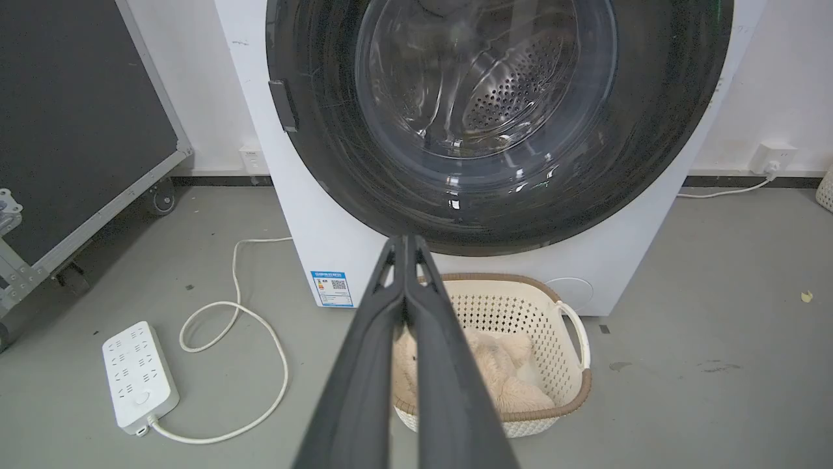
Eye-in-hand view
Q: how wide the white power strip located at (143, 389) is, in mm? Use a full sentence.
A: The span of the white power strip located at (143, 389) from edge to edge is 110mm.
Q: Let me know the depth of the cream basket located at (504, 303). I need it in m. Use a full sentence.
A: Seen from the camera, the cream basket located at (504, 303) lies at a depth of 0.582m.
